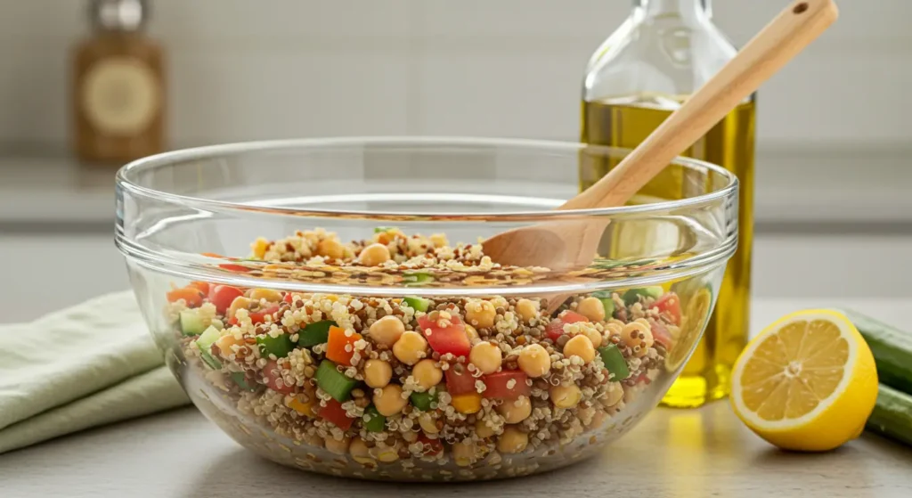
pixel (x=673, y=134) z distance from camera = 77.9 centimetres
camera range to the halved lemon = 77.9 centimetres
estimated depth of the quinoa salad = 69.0 centimetres
